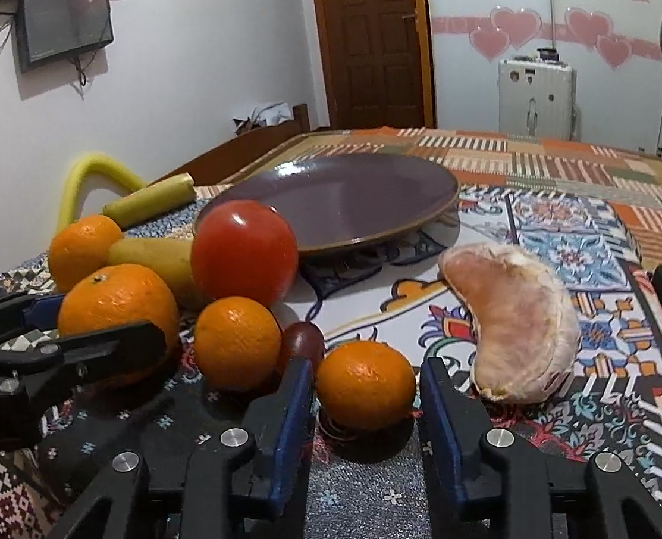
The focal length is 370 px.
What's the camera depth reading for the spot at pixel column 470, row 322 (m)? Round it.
0.16 m.

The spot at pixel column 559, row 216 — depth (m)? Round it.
0.24 m.

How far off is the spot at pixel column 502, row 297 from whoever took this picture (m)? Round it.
0.15 m.

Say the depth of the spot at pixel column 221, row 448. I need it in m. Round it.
0.07 m.

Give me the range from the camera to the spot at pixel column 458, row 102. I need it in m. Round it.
1.89 m.

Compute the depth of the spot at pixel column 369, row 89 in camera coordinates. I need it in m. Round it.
2.60 m.

